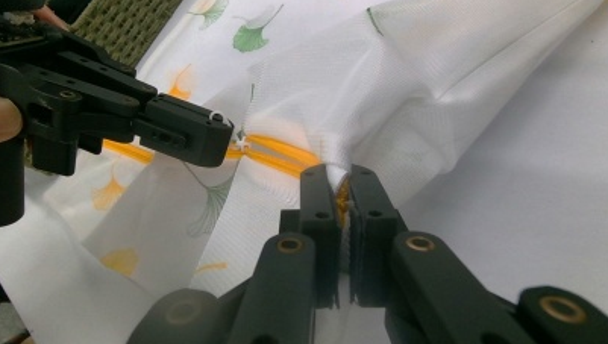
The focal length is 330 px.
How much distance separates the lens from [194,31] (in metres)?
0.374

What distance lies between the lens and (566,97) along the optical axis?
0.156 meters

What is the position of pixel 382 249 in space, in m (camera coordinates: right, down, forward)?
(0.019, 0.018, 0.078)

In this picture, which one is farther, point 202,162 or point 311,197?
point 202,162

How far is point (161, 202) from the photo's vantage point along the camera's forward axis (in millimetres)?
256

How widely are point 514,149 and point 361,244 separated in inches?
4.73

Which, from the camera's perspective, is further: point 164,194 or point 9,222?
point 164,194

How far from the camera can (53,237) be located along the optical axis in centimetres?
31.4

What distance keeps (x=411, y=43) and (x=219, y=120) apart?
0.317 feet

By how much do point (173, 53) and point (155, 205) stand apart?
0.652 ft

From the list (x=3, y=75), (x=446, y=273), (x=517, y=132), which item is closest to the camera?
(x=446, y=273)

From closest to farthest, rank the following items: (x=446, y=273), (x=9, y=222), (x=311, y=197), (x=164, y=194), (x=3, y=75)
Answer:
(x=446, y=273) → (x=311, y=197) → (x=3, y=75) → (x=9, y=222) → (x=164, y=194)

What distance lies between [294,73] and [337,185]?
85 mm

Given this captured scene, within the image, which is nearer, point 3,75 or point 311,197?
point 311,197

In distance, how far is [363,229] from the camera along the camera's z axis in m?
0.078

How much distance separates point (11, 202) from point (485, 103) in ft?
0.832

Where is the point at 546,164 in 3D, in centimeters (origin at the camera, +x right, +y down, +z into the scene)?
(11.0, -0.3, 14.7)

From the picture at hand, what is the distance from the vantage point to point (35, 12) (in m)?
0.187

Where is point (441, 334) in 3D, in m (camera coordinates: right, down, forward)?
(0.021, 0.025, 0.049)

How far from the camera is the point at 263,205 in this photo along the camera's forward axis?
0.145m

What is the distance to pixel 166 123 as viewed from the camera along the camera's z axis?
0.156 meters

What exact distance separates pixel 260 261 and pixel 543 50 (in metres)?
0.154

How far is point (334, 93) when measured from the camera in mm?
137
